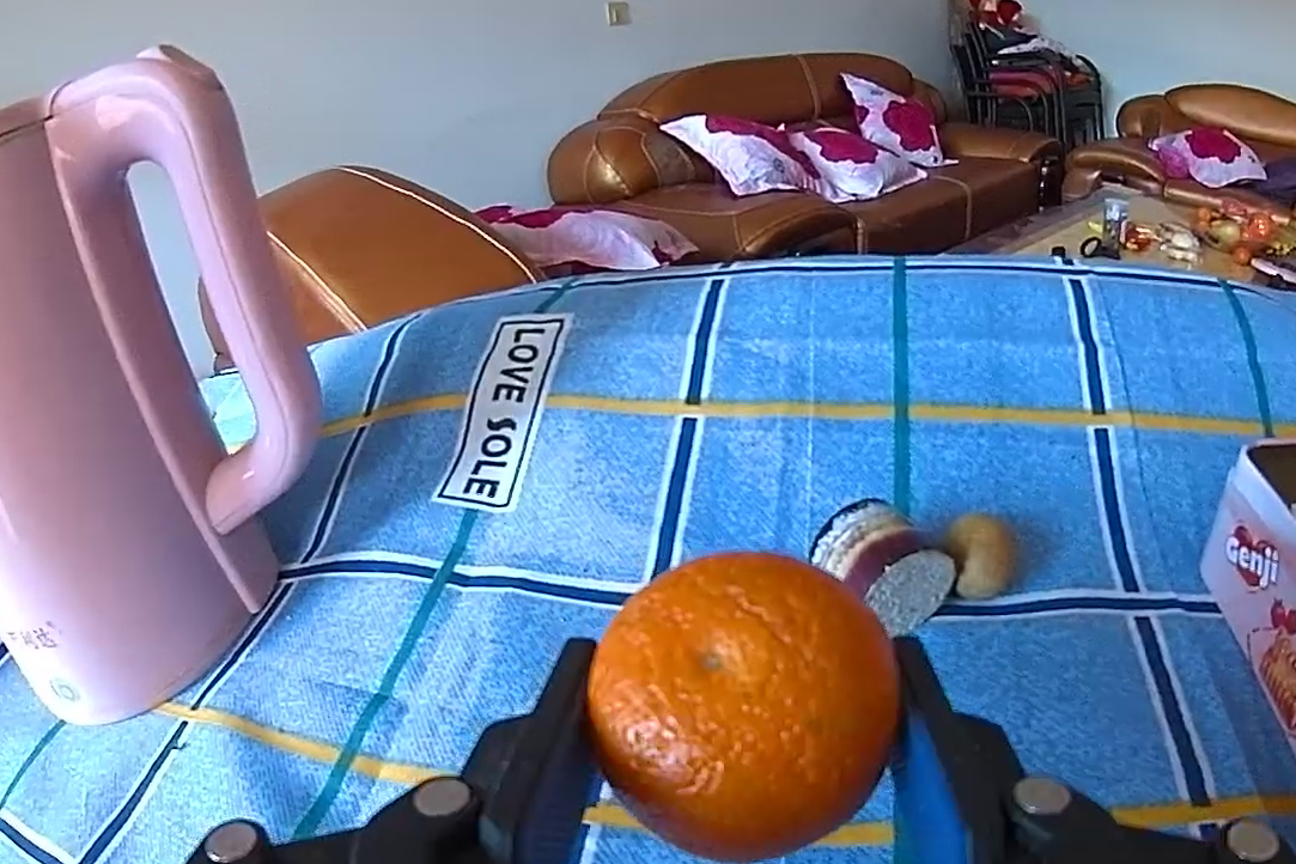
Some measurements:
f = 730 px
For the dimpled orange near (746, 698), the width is 0.04 m.
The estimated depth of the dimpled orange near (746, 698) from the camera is 0.09 m.
